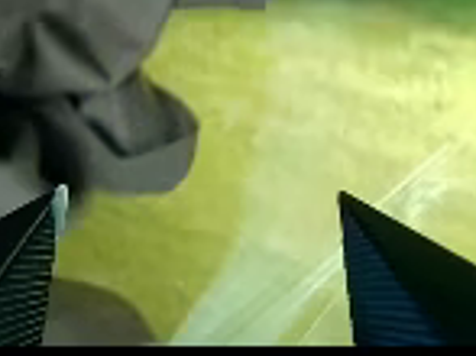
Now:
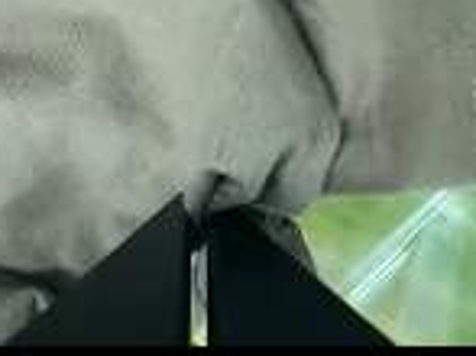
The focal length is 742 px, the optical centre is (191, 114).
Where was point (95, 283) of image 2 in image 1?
on the gripper
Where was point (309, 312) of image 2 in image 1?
on the gripper
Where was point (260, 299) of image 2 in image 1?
on the gripper
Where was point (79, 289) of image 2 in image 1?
on the gripper
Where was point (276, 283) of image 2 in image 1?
on the gripper
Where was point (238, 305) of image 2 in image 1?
on the gripper
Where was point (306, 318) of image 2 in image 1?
on the gripper
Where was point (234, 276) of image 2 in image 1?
on the gripper
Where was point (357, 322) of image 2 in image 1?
on the gripper
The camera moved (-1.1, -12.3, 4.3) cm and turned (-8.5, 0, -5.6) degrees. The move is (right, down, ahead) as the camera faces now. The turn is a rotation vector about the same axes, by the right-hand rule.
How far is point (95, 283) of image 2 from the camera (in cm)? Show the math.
In image 1: it moves with the camera, so can't triangulate
Estimated depth ≈ 13.8 cm
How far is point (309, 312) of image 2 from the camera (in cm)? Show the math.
In image 1: it moves with the camera, so can't triangulate
Estimated depth ≈ 13.0 cm
